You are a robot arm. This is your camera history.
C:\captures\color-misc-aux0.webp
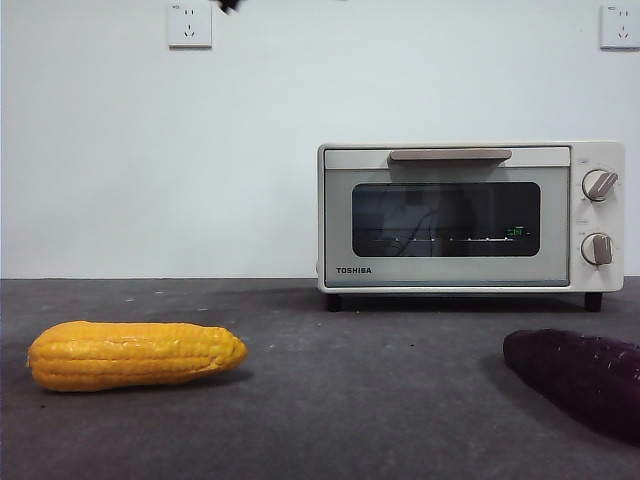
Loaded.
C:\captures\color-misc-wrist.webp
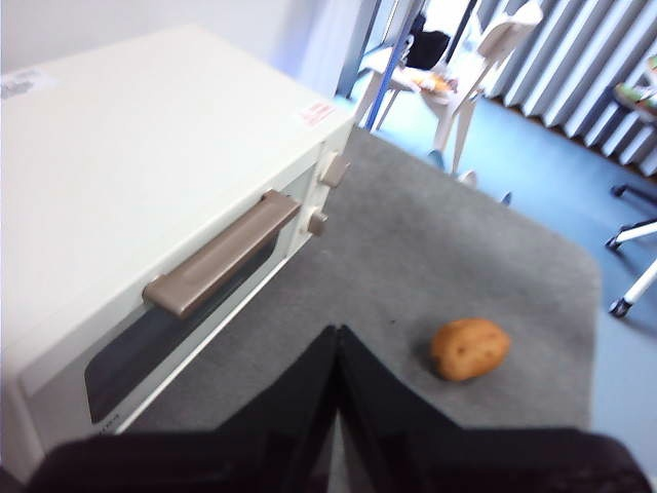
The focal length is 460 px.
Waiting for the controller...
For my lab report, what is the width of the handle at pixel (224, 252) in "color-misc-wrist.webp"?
About 27 millimetres

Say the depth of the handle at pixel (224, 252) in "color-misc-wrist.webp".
About 303 millimetres

